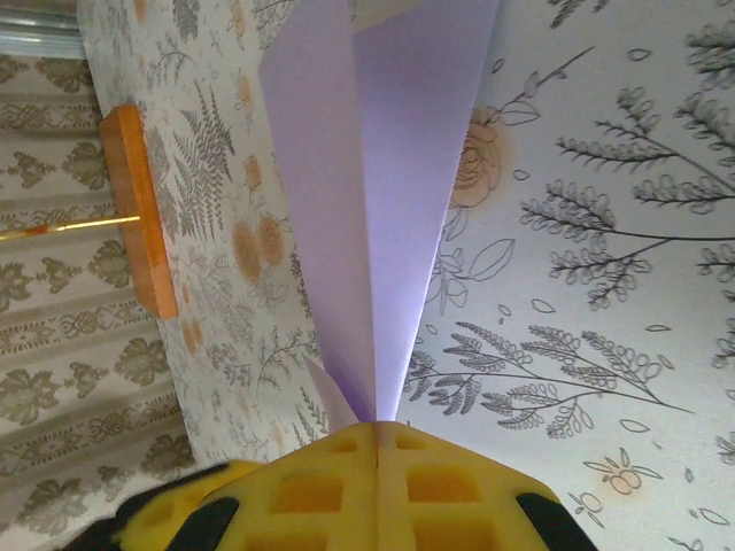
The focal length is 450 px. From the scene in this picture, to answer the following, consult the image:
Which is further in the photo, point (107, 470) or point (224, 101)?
point (107, 470)

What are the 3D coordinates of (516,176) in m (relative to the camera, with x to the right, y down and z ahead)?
(0.040, -0.027, 0.123)

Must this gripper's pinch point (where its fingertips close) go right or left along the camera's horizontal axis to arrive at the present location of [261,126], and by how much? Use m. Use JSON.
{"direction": "left", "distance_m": 0.059}

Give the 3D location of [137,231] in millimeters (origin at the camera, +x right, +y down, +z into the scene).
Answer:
(-244, -46, 465)

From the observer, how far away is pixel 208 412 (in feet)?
1.517

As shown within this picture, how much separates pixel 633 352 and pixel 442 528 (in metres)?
0.076

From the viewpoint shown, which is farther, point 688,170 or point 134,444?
point 134,444

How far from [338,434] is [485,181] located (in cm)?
8.5

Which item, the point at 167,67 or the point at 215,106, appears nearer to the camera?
the point at 215,106

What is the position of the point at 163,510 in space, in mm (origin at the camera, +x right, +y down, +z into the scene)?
(-69, 79, 148)

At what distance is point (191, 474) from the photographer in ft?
0.537

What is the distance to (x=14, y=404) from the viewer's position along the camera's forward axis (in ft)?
1.776

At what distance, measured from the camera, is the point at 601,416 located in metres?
0.119

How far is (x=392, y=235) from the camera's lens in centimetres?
13.3

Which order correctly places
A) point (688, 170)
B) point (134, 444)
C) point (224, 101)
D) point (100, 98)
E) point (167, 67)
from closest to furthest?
point (688, 170), point (224, 101), point (167, 67), point (100, 98), point (134, 444)

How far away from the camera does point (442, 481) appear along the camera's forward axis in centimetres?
7.1

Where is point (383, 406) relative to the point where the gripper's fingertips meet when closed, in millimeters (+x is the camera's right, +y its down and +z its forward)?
(2, -2, 22)

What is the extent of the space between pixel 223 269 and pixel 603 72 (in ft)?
0.933

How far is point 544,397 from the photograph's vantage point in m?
0.132

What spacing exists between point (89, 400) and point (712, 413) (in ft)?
2.208

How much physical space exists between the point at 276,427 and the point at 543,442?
222mm

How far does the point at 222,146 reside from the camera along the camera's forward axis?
0.282m

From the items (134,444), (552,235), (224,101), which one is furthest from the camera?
(134,444)

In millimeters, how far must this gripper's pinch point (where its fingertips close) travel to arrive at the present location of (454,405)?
77

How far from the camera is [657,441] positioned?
4.26 inches

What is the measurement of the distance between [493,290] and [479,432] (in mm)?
53

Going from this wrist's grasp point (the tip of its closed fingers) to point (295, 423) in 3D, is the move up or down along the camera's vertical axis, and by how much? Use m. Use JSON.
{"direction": "down", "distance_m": 0.059}
